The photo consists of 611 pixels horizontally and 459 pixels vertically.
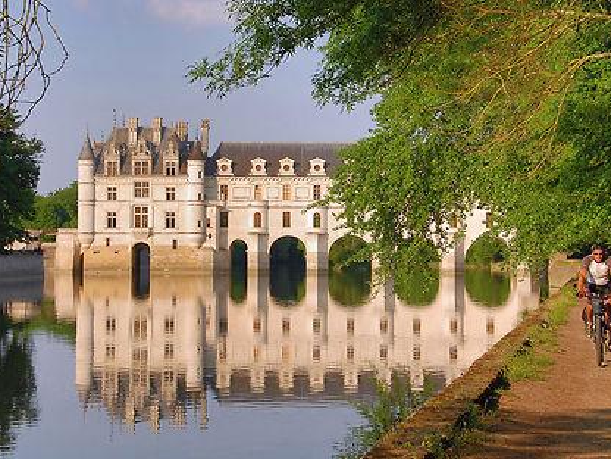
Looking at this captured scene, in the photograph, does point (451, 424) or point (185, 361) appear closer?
point (451, 424)

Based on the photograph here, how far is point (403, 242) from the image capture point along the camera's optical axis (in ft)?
58.6

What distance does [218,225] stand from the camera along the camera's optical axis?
7968cm

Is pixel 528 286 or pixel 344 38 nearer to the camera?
pixel 344 38

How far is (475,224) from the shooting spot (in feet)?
251

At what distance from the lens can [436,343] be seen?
2444cm

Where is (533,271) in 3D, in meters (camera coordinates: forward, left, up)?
(21.52, -4.30, -0.79)

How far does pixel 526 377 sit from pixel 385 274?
22.5 ft

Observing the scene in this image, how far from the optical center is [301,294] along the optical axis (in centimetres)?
4813

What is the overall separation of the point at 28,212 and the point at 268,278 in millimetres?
19099

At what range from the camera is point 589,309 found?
12699 mm

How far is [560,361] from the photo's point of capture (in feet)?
42.5

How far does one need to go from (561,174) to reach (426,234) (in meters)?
7.01

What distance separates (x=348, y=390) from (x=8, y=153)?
38.9 meters

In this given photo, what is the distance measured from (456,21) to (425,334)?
19.9 meters

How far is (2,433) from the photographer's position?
46.1 ft

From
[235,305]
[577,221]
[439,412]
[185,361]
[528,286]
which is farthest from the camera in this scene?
[528,286]

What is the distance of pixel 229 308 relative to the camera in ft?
126

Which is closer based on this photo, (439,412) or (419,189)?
(439,412)

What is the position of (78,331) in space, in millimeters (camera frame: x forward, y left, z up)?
(28411, 5624, -2530)

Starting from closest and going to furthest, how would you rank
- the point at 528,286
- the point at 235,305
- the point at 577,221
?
1. the point at 577,221
2. the point at 235,305
3. the point at 528,286

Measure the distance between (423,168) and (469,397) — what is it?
301 inches

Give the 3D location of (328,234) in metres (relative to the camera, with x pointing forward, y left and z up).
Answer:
(78.68, -1.57, -0.35)
